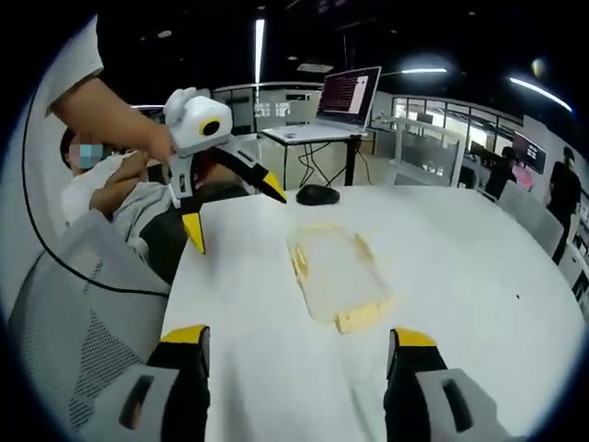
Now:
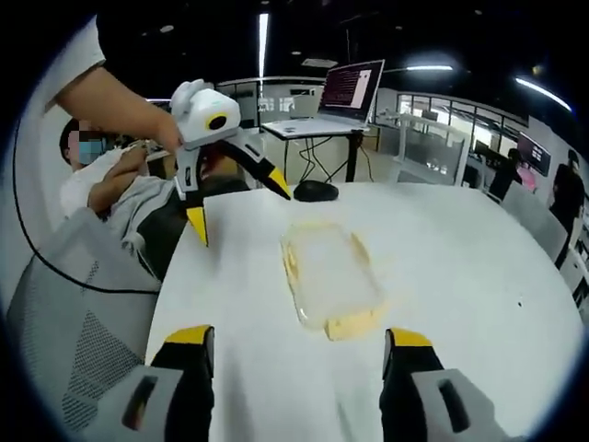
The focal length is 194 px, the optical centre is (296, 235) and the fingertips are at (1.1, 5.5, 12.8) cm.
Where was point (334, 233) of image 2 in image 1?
[338, 234]
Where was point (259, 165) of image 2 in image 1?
[253, 170]
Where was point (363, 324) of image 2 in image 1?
[372, 318]
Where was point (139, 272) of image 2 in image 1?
[148, 273]
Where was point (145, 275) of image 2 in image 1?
[154, 277]
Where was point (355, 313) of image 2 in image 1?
[362, 307]
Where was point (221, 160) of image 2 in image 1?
[213, 168]
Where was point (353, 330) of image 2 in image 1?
[362, 323]
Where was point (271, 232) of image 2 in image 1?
[270, 237]
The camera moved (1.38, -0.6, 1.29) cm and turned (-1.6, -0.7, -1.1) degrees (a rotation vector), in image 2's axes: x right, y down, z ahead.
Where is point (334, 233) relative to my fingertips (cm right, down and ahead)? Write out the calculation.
Same point in image 1: (338, 234)
Lens distortion: small
Without the rotation = (338, 234) rotated by (1.6, 0.7, 1.1) degrees = (341, 229)
Disparity in x = 341 - 334 = 7 px, too small to triangulate
Depth ≈ 32.9 cm
Right of the camera ≈ 6.6 cm
Down from the camera ≈ -0.4 cm
From the fingertips = (right, down, depth) - fingertips = (6.6, -0.4, 32.9) - (1.1, 5.5, 12.8) = (5.5, -5.9, 20.1) cm
Would closing now pinch that exact spot? no
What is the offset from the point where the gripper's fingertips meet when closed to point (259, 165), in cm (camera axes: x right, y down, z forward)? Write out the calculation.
Same point in image 1: (253, 170)
Lens distortion: too large to triangulate
Depth ≈ 25.0 cm
Right of the camera ≈ -4.9 cm
Down from the camera ≈ -9.6 cm
From the fingertips = (right, down, depth) - fingertips = (-4.9, -9.6, 25.0) - (1.1, 5.5, 12.8) = (-6.0, -15.1, 12.2) cm
Would closing now pinch that exact spot? no
